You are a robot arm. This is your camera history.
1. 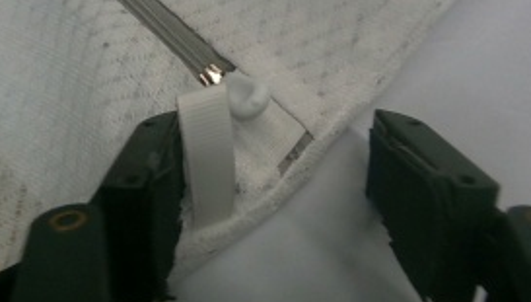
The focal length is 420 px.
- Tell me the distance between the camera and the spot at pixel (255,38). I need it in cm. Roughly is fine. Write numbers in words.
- Thirteen centimetres
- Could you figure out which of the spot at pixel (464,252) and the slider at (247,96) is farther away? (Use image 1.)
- The slider at (247,96)
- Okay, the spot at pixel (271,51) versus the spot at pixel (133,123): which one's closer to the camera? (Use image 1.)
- The spot at pixel (133,123)
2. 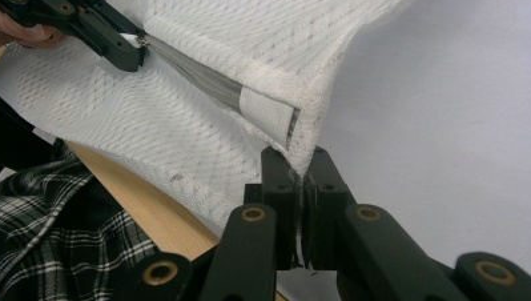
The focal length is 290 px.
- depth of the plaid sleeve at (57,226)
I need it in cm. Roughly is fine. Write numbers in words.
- Twenty-six centimetres
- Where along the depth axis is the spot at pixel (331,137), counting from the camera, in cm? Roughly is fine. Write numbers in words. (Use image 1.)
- Eleven centimetres
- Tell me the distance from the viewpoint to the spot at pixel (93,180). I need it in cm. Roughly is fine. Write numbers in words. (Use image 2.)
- Twenty-eight centimetres
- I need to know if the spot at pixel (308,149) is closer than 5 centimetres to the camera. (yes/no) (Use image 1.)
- No
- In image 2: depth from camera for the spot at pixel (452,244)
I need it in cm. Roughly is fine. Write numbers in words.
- Twelve centimetres
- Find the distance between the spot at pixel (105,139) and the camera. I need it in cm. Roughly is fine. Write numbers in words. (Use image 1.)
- Ten centimetres
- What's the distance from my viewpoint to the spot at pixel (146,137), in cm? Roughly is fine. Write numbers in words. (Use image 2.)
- Nineteen centimetres
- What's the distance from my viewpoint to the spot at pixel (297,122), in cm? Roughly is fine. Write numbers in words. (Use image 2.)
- Ten centimetres
